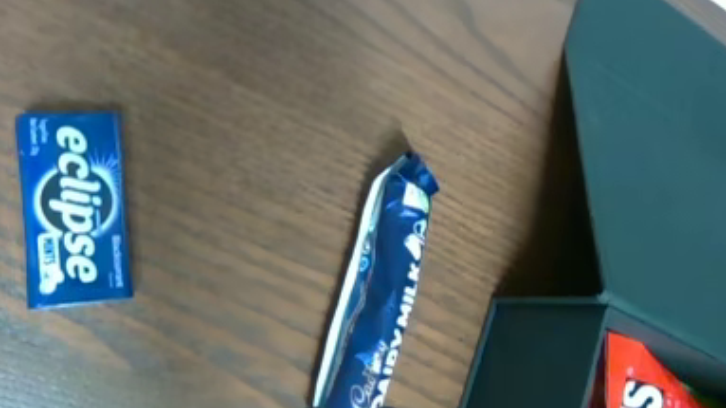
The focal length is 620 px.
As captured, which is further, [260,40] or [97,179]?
[260,40]

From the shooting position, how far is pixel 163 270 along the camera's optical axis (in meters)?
0.272

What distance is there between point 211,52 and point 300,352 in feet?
0.490

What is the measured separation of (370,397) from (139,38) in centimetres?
19.5

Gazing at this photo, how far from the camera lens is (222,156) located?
0.289m

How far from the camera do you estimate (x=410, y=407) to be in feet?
1.033

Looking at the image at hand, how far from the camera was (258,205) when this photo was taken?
0.294 metres

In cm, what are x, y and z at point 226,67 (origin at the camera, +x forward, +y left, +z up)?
(29.6, 6.6, 6.5)

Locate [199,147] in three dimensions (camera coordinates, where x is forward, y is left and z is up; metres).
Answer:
(0.286, 0.076, 0.026)

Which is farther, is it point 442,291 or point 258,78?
point 442,291

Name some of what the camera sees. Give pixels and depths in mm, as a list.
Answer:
- blue chocolate bar [381,304]: 288 mm

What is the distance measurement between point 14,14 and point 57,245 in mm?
105

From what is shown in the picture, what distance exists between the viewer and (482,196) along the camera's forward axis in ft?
1.144

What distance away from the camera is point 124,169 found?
27.0 cm

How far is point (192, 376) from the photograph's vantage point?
27.1 cm

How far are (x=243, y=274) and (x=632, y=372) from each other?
0.198 meters

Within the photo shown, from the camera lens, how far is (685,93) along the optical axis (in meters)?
0.429

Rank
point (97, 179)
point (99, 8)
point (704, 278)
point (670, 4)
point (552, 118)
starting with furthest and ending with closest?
point (670, 4)
point (552, 118)
point (704, 278)
point (99, 8)
point (97, 179)
